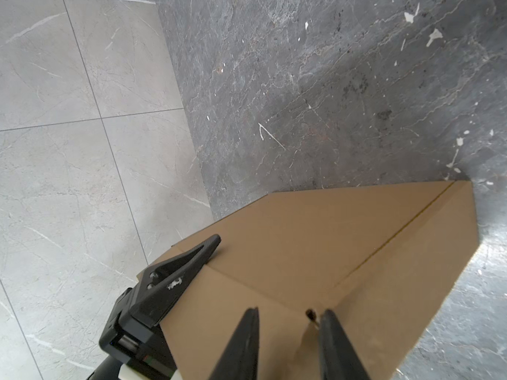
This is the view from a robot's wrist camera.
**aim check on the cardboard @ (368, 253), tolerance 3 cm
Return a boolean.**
False

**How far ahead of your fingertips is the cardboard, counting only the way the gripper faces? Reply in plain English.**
It's 3.6 cm.

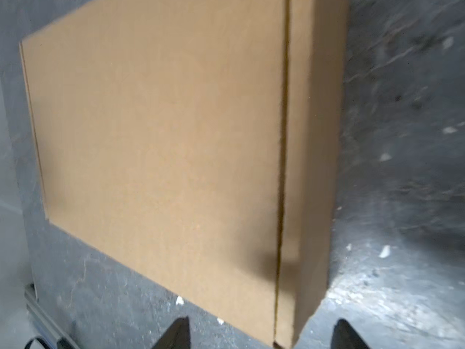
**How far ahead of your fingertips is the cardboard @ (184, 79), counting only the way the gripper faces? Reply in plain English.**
It's 6.7 cm.

